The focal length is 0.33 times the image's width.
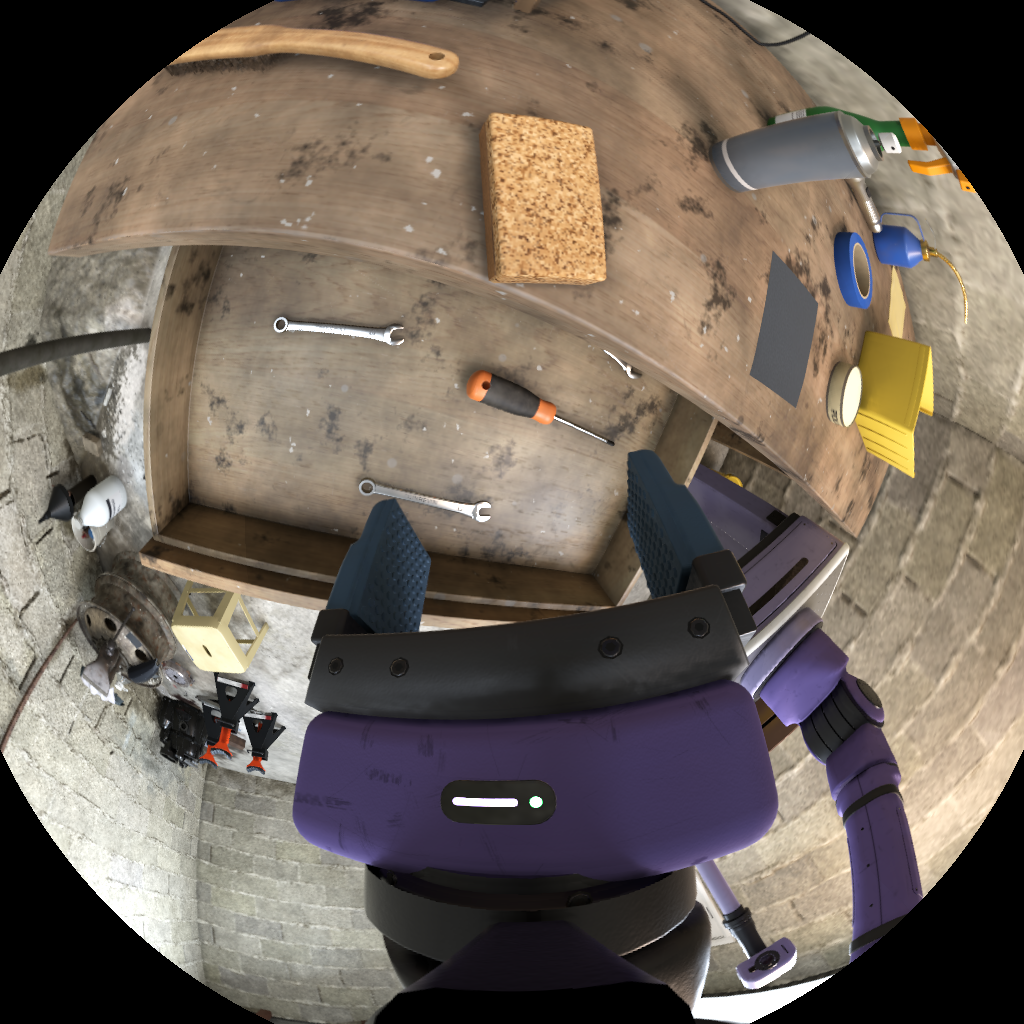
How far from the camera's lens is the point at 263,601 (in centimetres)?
114.3

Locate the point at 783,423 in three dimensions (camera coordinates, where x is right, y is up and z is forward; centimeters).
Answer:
(30.5, 9.9, 28.8)

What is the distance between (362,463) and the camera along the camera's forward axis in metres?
0.347

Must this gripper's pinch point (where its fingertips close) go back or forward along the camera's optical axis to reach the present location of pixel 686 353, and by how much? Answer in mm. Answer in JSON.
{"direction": "forward", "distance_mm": 88}

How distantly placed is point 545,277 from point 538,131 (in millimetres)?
96

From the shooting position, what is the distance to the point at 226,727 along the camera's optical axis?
1056mm

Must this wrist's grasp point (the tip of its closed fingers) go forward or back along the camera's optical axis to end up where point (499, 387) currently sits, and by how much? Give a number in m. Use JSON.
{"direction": "forward", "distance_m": 0.192}

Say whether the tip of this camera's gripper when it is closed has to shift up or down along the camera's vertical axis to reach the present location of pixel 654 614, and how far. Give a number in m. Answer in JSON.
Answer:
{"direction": "down", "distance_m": 0.020}

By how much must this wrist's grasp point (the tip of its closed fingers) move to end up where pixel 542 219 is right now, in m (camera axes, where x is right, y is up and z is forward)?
(0.014, 0.152, -0.001)

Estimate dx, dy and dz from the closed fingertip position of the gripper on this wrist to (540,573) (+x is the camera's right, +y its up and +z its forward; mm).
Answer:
(38, -87, 344)

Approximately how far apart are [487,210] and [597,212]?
0.061 meters

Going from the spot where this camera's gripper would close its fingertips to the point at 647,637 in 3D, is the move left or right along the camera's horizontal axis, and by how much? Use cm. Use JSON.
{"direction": "right", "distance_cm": 2.3}

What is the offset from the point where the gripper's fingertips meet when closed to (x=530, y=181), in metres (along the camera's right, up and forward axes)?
(0.008, 0.172, -0.014)

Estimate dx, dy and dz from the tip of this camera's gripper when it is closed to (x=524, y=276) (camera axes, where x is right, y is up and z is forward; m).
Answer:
(0.004, 0.122, 0.015)

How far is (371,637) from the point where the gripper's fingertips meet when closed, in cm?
7.5

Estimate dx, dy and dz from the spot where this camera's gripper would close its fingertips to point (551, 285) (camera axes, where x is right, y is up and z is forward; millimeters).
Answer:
(22, 138, 43)

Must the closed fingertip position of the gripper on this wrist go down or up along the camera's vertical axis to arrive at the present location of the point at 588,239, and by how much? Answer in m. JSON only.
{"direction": "up", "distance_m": 0.149}

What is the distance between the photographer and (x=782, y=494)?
1.169 meters

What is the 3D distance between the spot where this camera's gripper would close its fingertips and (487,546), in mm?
318

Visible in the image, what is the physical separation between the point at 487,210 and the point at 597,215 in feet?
0.199
